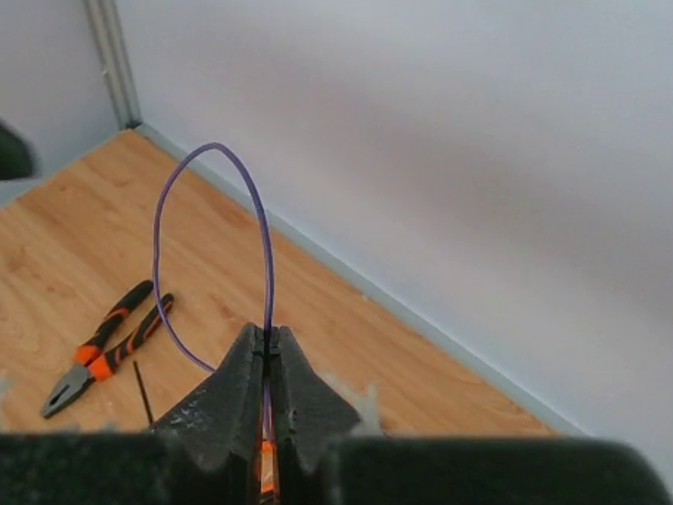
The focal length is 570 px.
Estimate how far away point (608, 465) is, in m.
0.032
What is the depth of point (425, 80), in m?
0.481
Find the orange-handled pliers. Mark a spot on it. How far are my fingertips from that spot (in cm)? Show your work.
Where the fingertips would meet: at (246, 337), depth ≈ 14.9 cm
Orange-handled pliers: at (96, 362), depth ≈ 63.9 cm
Forward = object depth - fingertip depth = 63.9 - 14.9 = 49.0 cm
Right of the fingertips ≈ -19.2 cm
Down from the fingertips ≈ 9.2 cm
Total distance = √(forward² + right² + down²) = √(49.0² + (-19.2)² + 9.2²) = 53.4 cm
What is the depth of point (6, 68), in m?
0.754
